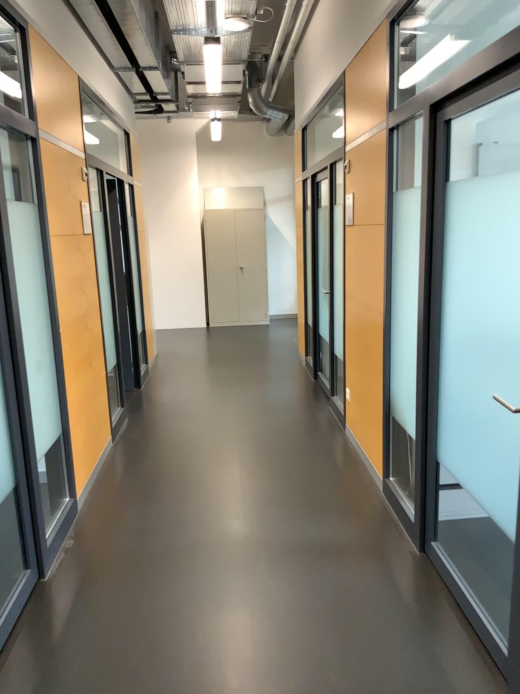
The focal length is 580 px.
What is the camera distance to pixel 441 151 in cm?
240

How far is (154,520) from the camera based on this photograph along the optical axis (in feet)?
10.5

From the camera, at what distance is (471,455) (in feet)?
7.45

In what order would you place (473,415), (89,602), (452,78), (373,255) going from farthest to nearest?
1. (373,255)
2. (89,602)
3. (473,415)
4. (452,78)

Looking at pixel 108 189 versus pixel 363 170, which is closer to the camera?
pixel 363 170

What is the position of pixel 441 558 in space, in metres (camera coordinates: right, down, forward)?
(0.83, 0.99, 2.60)

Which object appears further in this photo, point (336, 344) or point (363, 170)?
point (336, 344)

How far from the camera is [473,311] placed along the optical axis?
218cm

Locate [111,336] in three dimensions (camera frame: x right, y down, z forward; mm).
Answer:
(-1187, -26, 4621)

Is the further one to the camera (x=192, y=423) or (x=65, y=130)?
(x=192, y=423)

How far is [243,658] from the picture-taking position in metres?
2.16

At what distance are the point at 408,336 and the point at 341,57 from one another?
2.40m

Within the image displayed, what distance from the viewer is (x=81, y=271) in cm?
351

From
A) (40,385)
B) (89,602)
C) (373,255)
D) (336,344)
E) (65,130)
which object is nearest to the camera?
(89,602)

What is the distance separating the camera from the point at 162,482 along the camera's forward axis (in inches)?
145

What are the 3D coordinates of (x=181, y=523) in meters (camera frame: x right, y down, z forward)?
(-0.43, 1.01, 3.17)

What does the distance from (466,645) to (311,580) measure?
0.70 metres

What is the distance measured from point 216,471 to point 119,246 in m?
2.20

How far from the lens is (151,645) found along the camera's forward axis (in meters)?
2.25

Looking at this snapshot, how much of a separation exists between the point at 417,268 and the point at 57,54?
2.43m

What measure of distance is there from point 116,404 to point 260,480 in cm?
158

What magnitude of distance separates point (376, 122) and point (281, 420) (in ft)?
7.92

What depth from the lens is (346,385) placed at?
4266 millimetres
